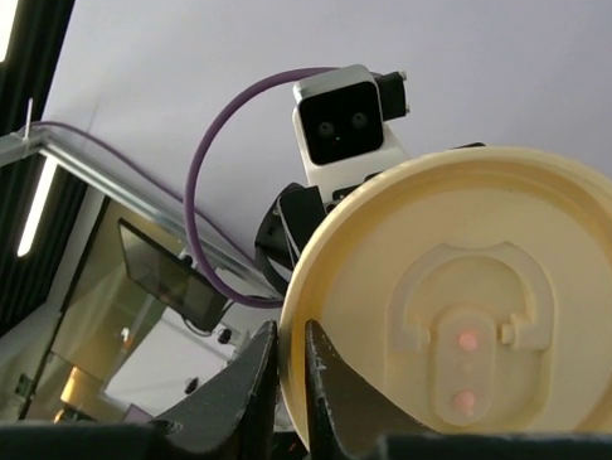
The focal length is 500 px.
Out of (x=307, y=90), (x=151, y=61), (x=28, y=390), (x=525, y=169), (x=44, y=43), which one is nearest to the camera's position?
(x=525, y=169)

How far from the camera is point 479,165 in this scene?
0.464 feet

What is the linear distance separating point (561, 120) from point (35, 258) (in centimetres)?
378.2

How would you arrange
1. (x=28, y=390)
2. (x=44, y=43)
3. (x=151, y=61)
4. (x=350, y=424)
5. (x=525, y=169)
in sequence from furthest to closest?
(x=28, y=390)
(x=44, y=43)
(x=151, y=61)
(x=525, y=169)
(x=350, y=424)

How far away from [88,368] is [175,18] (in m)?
4.080

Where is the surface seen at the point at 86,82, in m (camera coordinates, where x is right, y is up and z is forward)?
(-0.360, 0.241, 0.815)

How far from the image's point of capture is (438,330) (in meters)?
0.154

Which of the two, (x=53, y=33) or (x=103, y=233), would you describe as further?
(x=103, y=233)

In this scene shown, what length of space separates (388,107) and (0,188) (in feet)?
10.105

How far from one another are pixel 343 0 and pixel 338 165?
50.6 centimetres

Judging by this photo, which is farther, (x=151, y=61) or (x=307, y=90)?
(x=151, y=61)

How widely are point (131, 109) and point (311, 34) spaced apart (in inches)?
12.70

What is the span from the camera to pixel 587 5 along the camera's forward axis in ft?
2.073

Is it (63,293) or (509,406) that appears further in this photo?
(63,293)

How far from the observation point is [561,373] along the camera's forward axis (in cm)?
15.2

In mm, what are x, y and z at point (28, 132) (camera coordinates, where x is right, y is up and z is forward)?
(-465, 162, 827)

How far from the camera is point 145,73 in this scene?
78.8 cm

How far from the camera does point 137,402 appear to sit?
343.5 cm

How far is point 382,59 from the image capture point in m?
0.709

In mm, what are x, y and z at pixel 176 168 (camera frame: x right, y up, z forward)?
(-221, 105, 849)

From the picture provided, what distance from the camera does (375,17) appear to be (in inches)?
27.00

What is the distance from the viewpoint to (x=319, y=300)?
0.489 ft

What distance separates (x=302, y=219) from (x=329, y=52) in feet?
1.778
